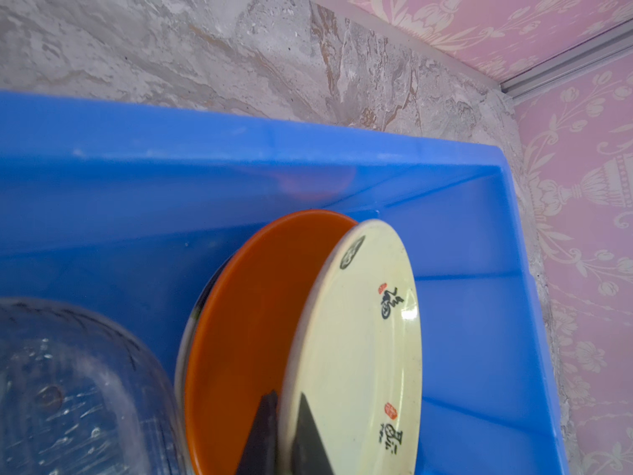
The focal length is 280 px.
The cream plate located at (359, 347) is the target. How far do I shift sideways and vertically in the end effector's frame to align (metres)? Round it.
0.04 m right / 0.03 m down
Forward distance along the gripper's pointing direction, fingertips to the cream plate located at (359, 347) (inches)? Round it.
2 in
